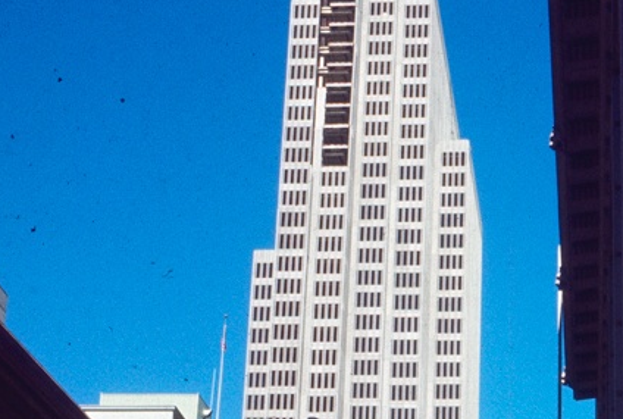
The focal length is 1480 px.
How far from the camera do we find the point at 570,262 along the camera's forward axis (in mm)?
30580

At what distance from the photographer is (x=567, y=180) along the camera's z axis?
27.6 metres

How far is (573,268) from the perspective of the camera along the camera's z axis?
30.9 metres

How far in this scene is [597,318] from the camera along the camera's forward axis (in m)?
33.8

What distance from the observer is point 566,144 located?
27004 mm

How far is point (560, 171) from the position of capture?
27.7m

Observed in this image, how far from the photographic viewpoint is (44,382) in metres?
45.2

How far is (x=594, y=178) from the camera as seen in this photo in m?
27.8

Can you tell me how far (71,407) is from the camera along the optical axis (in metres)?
47.6

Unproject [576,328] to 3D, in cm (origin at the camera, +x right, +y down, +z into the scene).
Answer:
(615, 276, 3407)
